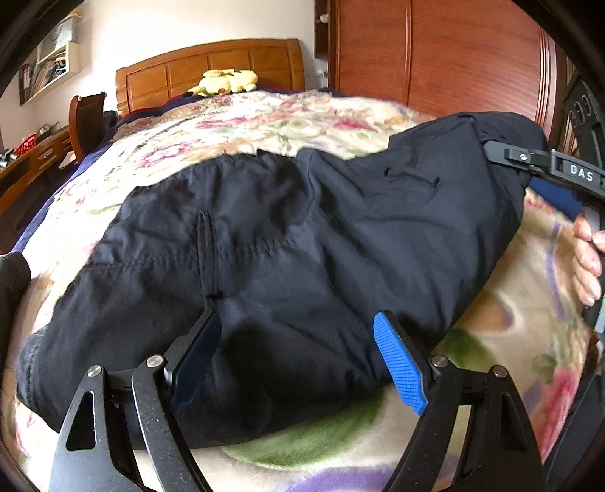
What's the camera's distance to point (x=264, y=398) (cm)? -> 9.7
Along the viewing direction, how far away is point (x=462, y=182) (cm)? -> 13.2
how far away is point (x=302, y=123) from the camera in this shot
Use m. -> 0.594
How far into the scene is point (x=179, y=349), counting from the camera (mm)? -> 74
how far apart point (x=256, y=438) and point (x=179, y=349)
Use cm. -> 6.8
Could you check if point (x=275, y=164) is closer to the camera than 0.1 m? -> no
